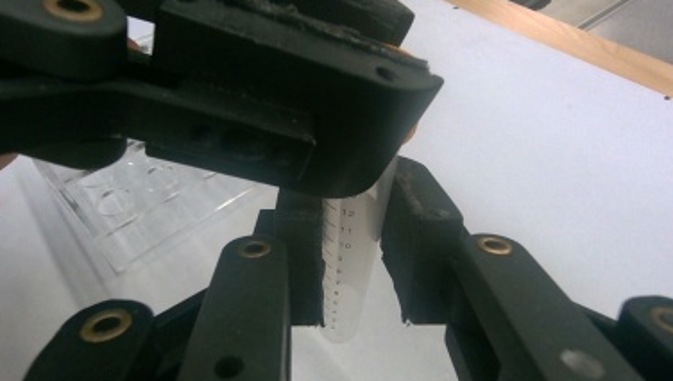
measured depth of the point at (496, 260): 0.070 m
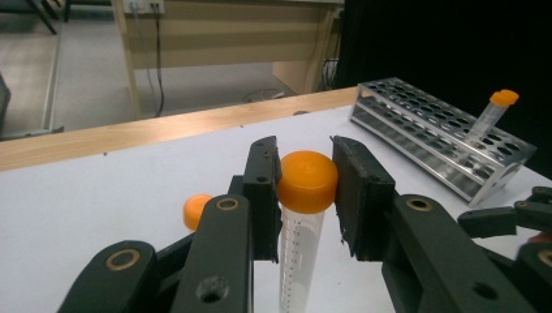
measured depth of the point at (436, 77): 1.085 m
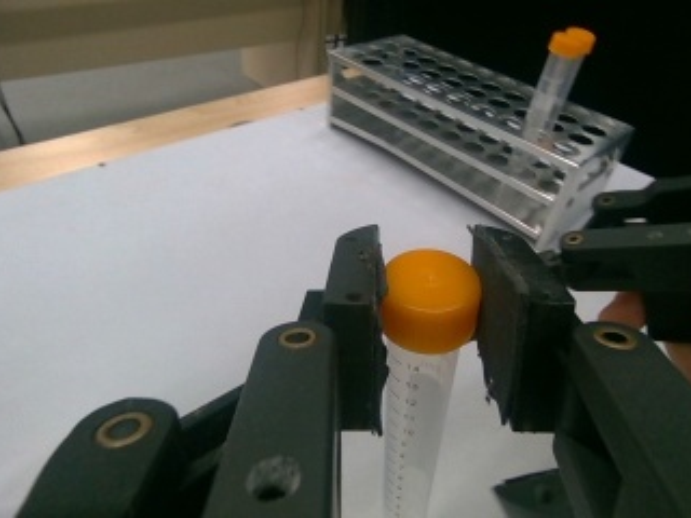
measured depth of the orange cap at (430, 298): 0.092 m
